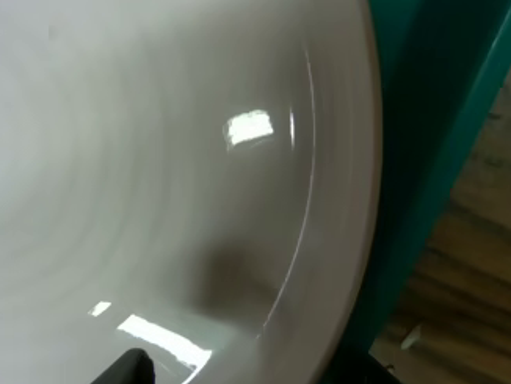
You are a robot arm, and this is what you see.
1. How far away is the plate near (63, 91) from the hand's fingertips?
The fingertips are 71 mm from the plate near (63, 91).
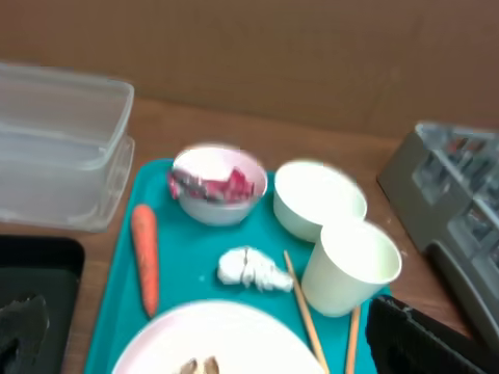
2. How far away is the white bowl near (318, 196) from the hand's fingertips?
The fingertips are 403 mm from the white bowl near (318, 196).
